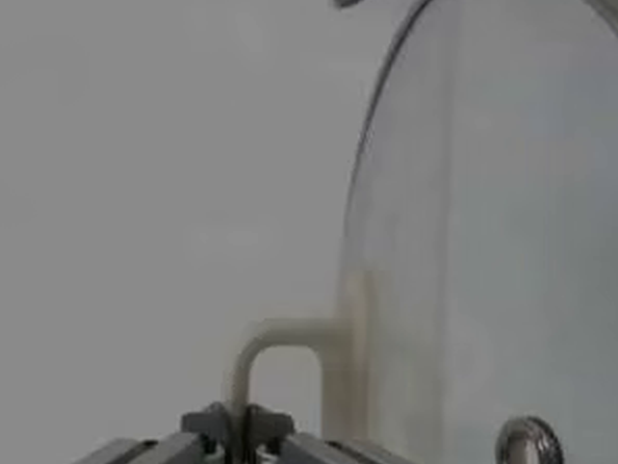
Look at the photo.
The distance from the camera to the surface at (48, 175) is 20.6 inches.
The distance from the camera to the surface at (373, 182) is 22.4 inches.
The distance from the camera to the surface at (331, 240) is 21.9 inches.
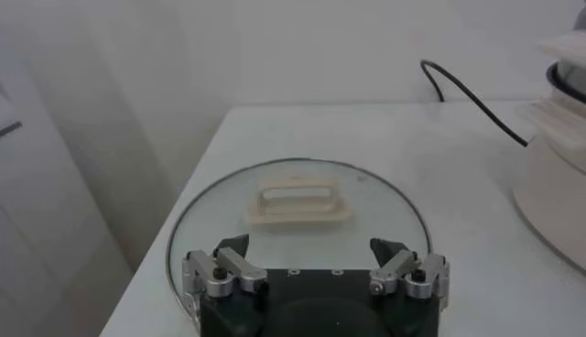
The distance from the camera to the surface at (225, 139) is 20.3 inches.
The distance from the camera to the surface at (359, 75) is 23.6 inches.
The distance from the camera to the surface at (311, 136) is 20.1 inches.
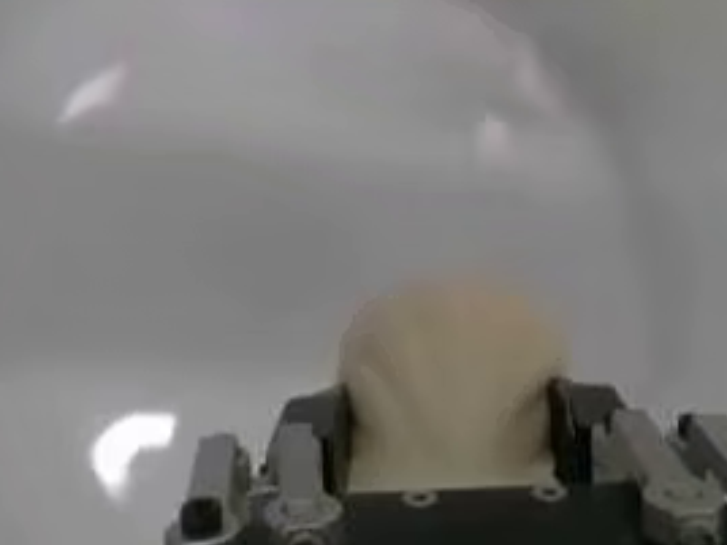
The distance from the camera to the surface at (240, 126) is 15.0 inches.
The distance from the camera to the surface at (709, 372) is 16.6 inches.
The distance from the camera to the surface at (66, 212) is 14.5 inches.
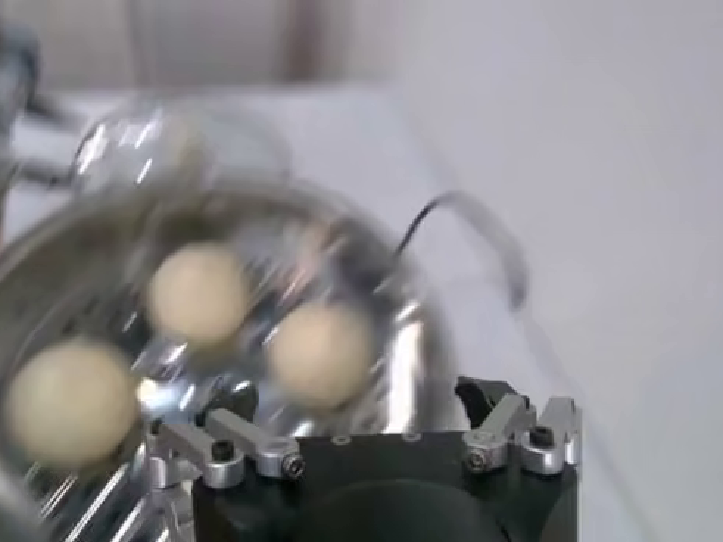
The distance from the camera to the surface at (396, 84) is 32.3 inches.
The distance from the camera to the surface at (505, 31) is 22.5 inches.
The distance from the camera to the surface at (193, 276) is 14.0 inches.
